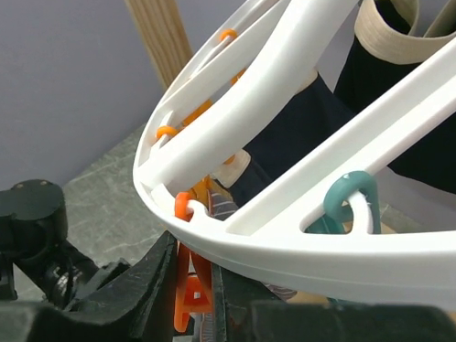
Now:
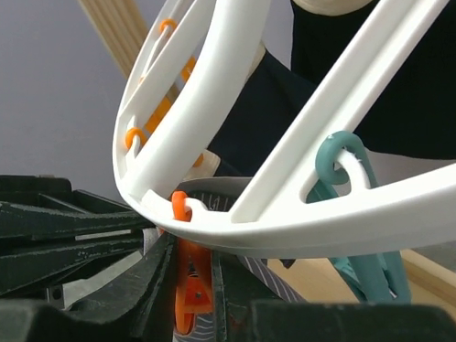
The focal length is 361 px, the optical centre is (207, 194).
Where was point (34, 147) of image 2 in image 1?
[22, 90]
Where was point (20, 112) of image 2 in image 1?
[9, 50]
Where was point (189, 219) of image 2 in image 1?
moved
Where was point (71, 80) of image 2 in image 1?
[65, 21]
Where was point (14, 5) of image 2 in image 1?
out of view
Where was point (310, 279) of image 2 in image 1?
hidden
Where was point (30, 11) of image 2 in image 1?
out of view
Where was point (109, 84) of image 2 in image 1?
[104, 29]
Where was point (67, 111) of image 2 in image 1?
[58, 54]
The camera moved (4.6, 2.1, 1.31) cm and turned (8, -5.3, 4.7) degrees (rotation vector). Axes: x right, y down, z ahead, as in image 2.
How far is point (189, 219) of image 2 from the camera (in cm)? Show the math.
In image 1: it moved, so can't triangulate
Estimated depth ≈ 12.5 cm
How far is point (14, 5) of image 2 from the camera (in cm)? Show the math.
In image 1: out of view, so can't triangulate
Estimated depth ≈ 60.0 cm
